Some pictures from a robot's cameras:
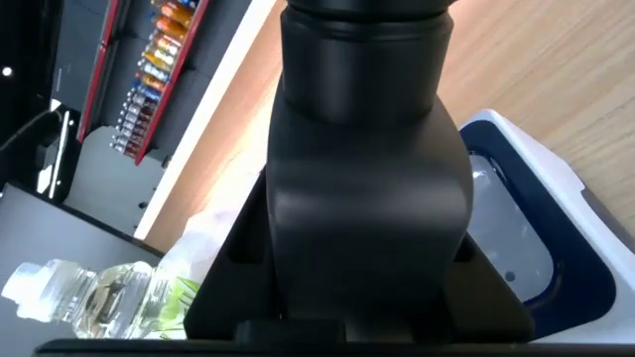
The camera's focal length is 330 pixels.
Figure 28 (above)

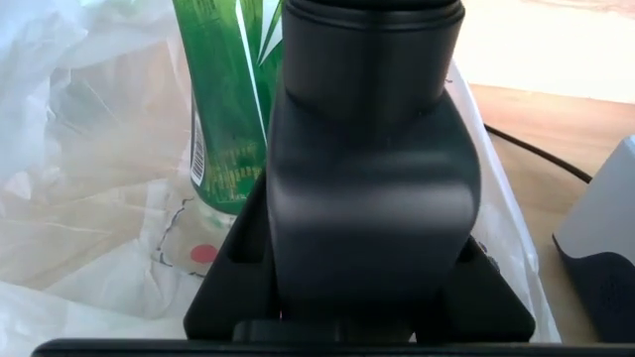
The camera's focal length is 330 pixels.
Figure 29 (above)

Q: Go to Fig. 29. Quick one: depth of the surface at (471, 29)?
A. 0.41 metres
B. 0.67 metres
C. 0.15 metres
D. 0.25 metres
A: A
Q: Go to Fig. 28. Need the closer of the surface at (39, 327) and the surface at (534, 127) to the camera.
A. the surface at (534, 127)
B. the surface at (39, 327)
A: A
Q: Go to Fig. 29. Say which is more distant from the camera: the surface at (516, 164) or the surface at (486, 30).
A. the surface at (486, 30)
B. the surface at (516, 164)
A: A
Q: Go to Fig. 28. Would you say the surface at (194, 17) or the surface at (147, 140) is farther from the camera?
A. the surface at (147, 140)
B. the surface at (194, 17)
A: A
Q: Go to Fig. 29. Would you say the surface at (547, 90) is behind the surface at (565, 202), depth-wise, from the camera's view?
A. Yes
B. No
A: A
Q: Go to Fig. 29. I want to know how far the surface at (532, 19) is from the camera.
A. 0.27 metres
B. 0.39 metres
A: B
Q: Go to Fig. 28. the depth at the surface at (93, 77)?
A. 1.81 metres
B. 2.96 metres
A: A
